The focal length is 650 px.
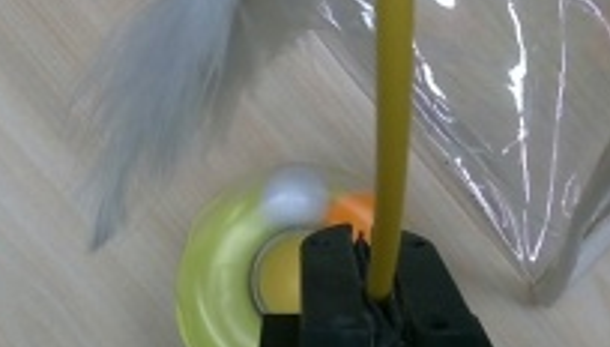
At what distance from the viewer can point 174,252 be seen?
10.49 inches

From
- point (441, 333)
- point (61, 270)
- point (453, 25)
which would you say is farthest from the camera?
point (453, 25)

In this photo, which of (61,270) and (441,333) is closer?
(441,333)

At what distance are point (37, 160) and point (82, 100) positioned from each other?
31 mm

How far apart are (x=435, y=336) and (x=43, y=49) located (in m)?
0.243

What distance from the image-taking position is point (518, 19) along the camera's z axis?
0.291 meters

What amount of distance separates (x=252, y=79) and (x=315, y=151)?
4.0 centimetres

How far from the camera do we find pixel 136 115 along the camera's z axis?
27.3cm

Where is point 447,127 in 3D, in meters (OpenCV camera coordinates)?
(0.061, -0.019, 0.282)

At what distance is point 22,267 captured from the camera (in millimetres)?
262

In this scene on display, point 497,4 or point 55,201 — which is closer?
point 55,201

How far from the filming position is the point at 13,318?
25.9 centimetres

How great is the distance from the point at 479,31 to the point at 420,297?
0.224 metres

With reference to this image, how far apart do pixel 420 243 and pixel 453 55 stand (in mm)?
188

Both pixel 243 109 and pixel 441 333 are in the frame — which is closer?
pixel 441 333

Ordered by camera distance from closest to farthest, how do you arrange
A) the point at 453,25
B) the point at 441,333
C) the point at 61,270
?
the point at 441,333 < the point at 61,270 < the point at 453,25

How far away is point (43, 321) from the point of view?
10.21 inches

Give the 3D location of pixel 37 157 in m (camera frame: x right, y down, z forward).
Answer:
(-0.110, -0.006, 0.268)

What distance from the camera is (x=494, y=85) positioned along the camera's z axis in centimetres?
28.6

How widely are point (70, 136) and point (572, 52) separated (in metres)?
0.218

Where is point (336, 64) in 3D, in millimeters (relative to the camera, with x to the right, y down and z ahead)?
(13, -46, 282)

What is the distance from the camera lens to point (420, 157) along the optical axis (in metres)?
0.280

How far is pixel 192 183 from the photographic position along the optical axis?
27.1 centimetres
